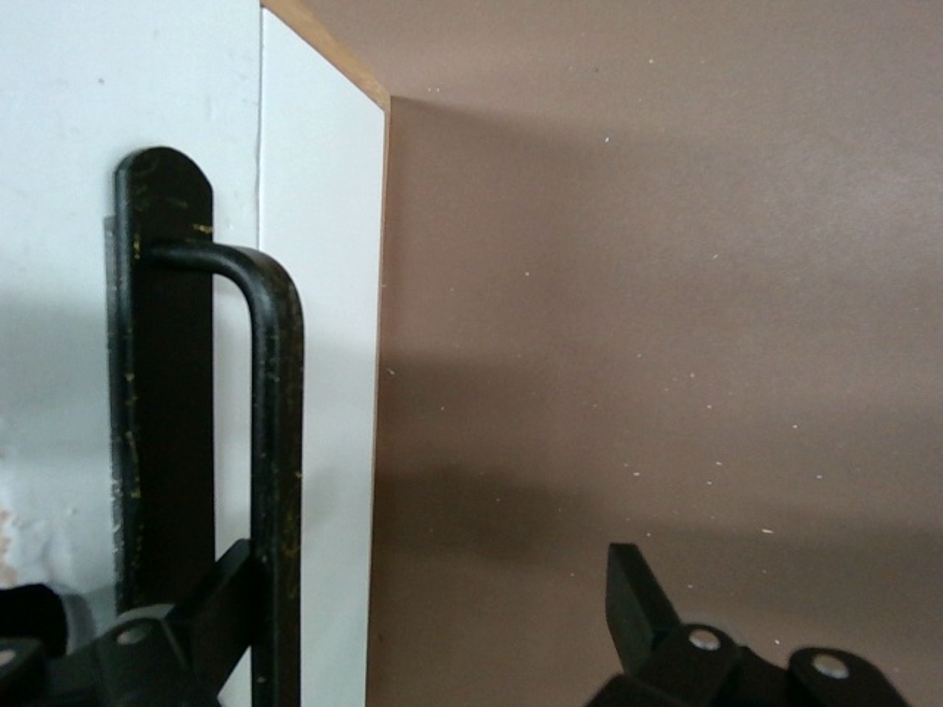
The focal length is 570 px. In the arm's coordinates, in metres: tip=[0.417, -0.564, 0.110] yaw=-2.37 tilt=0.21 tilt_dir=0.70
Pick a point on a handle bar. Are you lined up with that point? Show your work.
Handle bar: pixel (276, 427)
Going straight down, the gripper lands at: (505, 468)
Gap right in the image ≈ -0.023 m
Gap up in the image ≈ 0.051 m
Image right, in the arm's axes = (cos(yaw), sin(yaw)) = (cos(-2.37), sin(-2.37)) = (-0.717, -0.697)
Image up, in the arm's axes = (-sin(yaw), cos(yaw)) = (0.697, -0.717)
Move = gap right · image right + gap up · image up = -0.023 · (-0.717, -0.697) + 0.051 · (0.697, -0.717) = (0.052, -0.021) m
Target = tip + move = (0.417, -0.564) + (0.052, -0.021) = (0.469, -0.585) m
Length of the move = √(0.052² + (-0.021)²) = 0.056 m
Lined up (within 0.02 m)? 0.056 ≥ 0.02, so no
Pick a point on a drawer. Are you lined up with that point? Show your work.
Drawer: pixel (317, 295)
Going straight down, the gripper lands at: (505, 468)
Gap right in the image ≈ -0.060 m
Gap up in the image ≈ 0.083 m
Image right, in the arm's axes = (cos(yaw), sin(yaw)) = (cos(-2.37), sin(-2.37)) = (-0.717, -0.697)
Image up, in the arm's axes = (-sin(yaw), cos(yaw)) = (0.697, -0.717)
Move = gap right · image right + gap up · image up = -0.060 · (-0.717, -0.697) + 0.083 · (0.697, -0.717) = (0.101, -0.018) m
Target = tip + move = (0.417, -0.564) + (0.101, -0.018) = (0.518, -0.582) m
Length of the move = √(0.101² + (-0.018)²) = 0.103 m
Lined up (within 0.02 m)? 0.103 ≥ 0.02, so no
